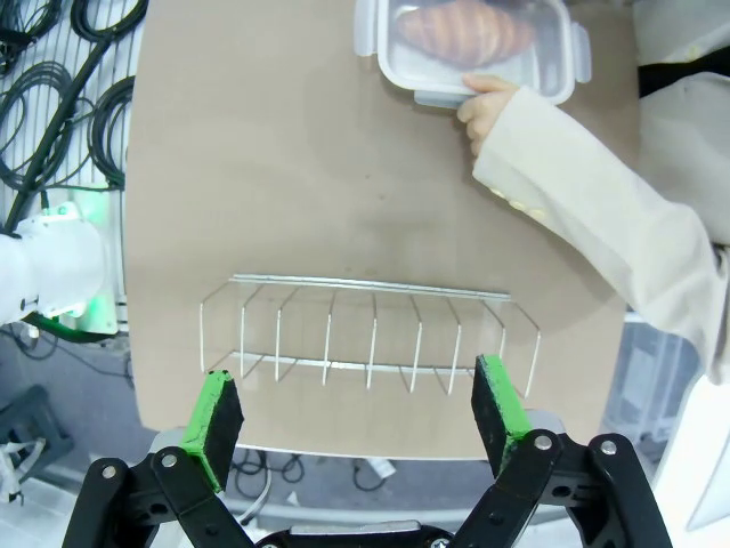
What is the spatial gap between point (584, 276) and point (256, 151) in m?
0.383

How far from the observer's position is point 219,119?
40.8 cm

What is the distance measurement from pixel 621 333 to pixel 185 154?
54.3cm

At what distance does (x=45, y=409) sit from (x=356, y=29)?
2078 mm

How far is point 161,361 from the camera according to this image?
1.464 feet

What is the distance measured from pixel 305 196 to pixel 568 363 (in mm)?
347

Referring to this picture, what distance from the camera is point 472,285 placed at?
16.74 inches

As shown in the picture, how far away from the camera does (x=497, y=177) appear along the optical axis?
334mm

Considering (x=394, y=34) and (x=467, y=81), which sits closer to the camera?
(x=467, y=81)

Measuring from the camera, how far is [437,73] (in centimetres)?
39.1

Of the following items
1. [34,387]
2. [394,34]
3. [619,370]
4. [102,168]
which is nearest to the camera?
[394,34]

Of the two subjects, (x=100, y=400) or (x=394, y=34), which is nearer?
(x=394, y=34)

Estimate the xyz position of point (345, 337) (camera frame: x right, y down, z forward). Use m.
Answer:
(-0.026, 0.059, 0.434)

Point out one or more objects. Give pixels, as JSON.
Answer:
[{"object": "wire rack", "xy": [365, 331]}]

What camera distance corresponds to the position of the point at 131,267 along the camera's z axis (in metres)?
0.432

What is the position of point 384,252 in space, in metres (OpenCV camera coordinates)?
(0.016, -0.029, 0.423)

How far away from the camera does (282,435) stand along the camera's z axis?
0.454m

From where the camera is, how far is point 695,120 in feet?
1.023
